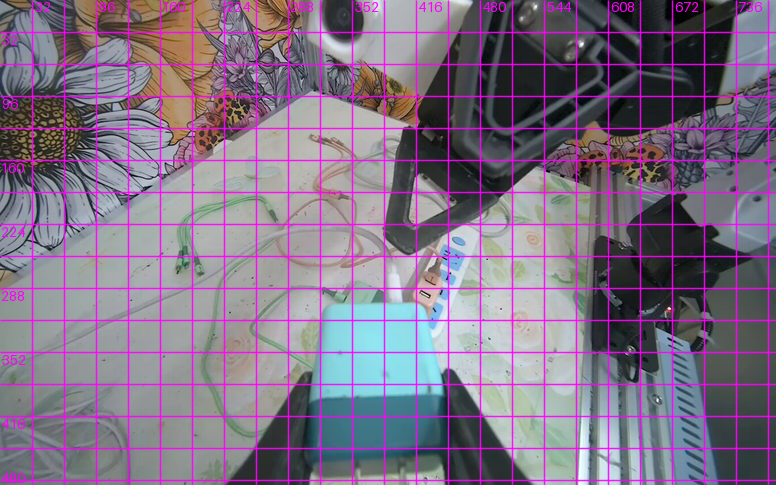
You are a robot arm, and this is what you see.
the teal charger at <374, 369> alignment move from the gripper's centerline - 0.1 cm to the left, then 1.6 cm up
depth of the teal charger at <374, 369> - 8.3 cm
